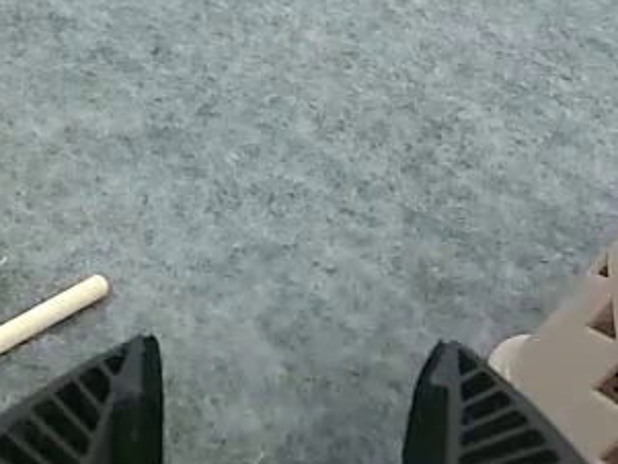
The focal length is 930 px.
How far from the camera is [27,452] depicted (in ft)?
0.334

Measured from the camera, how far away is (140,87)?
0.762 ft

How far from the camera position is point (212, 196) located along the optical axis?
22.2cm

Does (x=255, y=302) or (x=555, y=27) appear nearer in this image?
(x=255, y=302)

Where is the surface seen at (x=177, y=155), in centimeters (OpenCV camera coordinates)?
(-3.2, -1.9, 22.5)

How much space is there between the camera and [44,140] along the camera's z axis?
0.708ft

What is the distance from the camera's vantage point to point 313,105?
24.6 centimetres

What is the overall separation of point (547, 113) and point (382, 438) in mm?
115

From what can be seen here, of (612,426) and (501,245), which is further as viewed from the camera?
(501,245)

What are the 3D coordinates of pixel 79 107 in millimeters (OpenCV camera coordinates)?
(-56, -30, 223)

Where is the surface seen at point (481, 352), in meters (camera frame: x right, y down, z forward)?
(0.039, 0.027, 0.222)

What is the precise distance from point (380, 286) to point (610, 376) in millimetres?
60

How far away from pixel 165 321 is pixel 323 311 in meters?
0.037

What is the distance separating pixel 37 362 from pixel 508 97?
0.153 metres

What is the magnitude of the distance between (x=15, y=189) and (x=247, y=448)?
78 millimetres

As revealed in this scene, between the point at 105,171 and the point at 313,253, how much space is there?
53 mm

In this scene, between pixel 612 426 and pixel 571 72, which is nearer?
pixel 612 426

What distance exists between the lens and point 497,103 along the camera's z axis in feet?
0.879

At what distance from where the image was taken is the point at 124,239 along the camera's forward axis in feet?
0.685

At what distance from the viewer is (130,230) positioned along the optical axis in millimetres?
210

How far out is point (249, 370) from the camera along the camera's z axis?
0.662 feet
